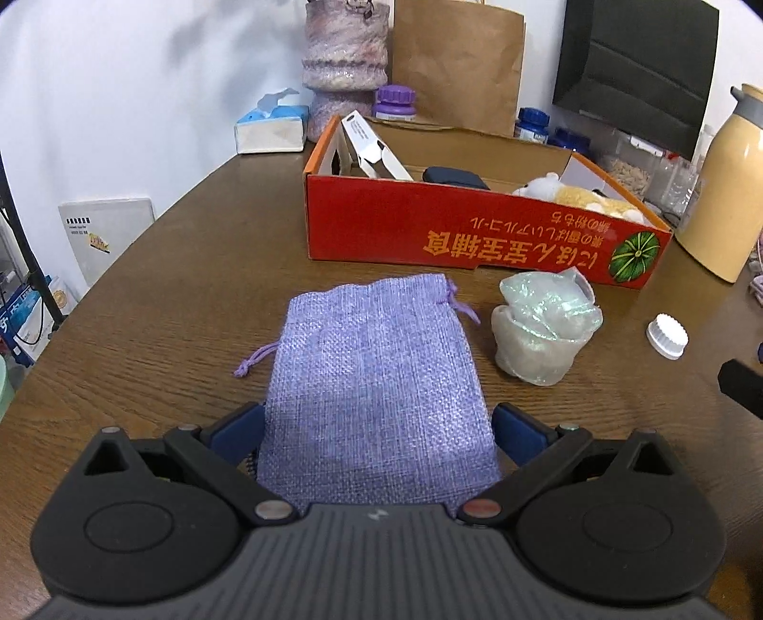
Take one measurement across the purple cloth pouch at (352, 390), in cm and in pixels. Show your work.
Physical size ≈ 9.2 cm
Edges: (267, 389), (482, 394)
Size in the image = sqrt((482 - 267)^2 + (394 - 389)^2) = 215 px
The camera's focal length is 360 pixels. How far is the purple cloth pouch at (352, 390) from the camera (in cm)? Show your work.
Depth = focal length * physical size / size in the image = 360 * 9.2 / 215 = 15.4 cm
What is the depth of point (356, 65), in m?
0.40
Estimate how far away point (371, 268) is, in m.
0.26
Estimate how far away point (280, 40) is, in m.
0.47
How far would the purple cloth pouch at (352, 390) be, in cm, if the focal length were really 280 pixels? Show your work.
Depth = focal length * physical size / size in the image = 280 * 9.2 / 215 = 12.0 cm
